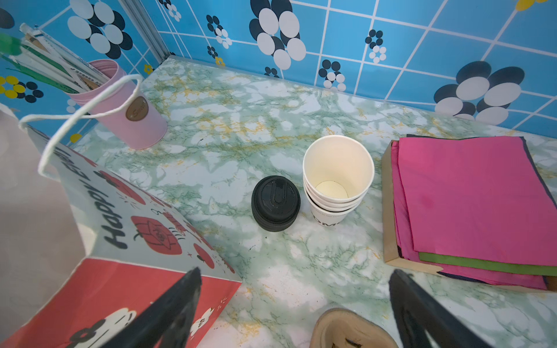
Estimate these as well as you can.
Using the camera's axis convention (x right, y down, z forward), give the vector in centimetres that goes from the gripper's fingertips to the black lid.
(-3.0, -0.3, 24.4)
